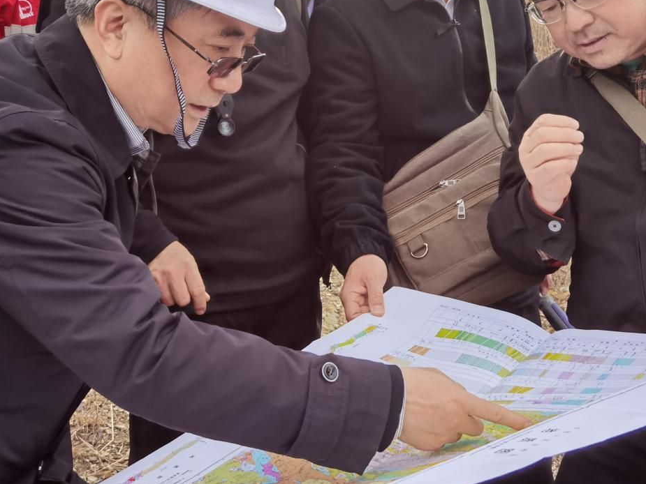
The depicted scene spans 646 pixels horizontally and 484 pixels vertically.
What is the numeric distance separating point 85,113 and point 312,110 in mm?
1127

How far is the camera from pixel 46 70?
5.55 ft

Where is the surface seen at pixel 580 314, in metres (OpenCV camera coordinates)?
(0.55, 0.16, 2.18)

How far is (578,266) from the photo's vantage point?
86.2 inches

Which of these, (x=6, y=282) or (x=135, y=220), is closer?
(x=6, y=282)

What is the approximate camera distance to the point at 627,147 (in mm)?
2046

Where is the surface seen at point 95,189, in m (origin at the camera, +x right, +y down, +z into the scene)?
(-0.36, -0.09, 1.64)

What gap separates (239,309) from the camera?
2.64 meters

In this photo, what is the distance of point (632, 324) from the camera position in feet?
6.70

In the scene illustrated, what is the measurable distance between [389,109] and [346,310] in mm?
602

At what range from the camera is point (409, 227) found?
256cm

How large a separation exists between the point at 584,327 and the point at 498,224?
11.1 inches

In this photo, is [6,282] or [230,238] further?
[230,238]

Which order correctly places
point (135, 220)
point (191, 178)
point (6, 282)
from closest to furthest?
point (6, 282)
point (135, 220)
point (191, 178)

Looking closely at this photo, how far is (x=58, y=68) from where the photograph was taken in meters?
1.68

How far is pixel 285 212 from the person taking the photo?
8.59 feet

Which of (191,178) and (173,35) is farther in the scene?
(191,178)

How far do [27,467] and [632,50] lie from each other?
54.8 inches

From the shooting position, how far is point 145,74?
1.72 meters

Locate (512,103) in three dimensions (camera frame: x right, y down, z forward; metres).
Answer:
(0.54, -0.39, 2.84)

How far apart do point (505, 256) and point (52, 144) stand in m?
1.04

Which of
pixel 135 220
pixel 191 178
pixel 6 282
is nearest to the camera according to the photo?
pixel 6 282

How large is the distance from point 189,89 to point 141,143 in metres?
0.13
